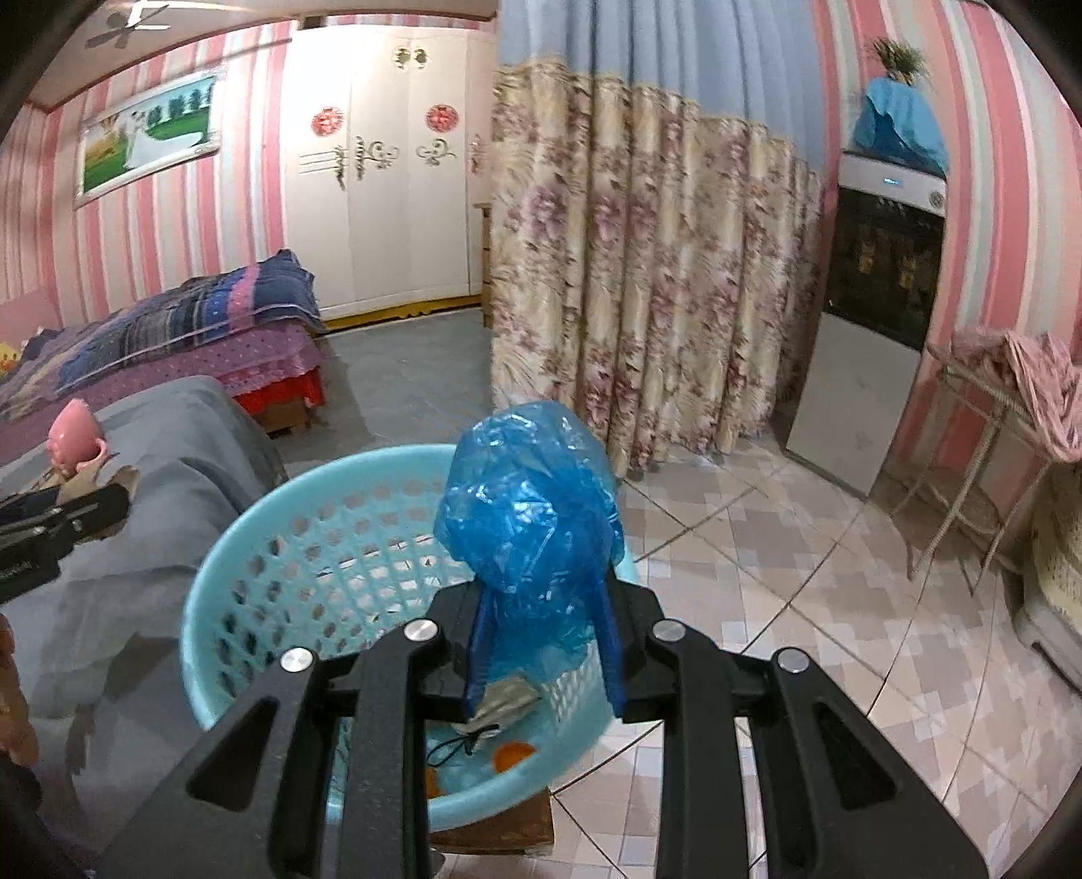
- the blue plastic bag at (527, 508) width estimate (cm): 4.0
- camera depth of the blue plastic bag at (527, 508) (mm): 93
